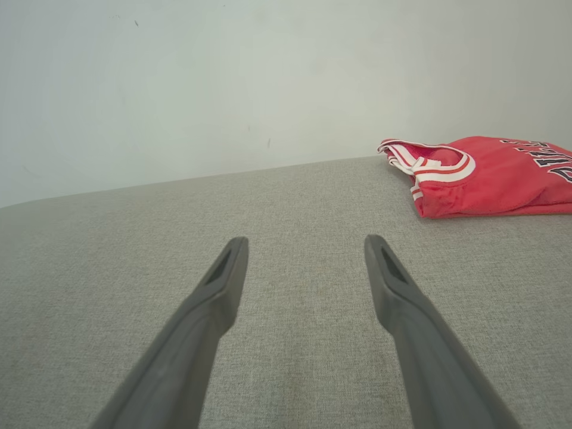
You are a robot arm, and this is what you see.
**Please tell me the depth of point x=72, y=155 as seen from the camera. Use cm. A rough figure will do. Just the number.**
70

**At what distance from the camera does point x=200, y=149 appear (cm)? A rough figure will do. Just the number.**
66

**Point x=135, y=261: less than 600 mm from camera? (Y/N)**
Y.

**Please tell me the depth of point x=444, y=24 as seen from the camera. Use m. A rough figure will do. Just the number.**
0.50

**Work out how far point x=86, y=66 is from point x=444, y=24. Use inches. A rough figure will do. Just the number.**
26

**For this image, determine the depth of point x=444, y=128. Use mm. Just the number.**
567

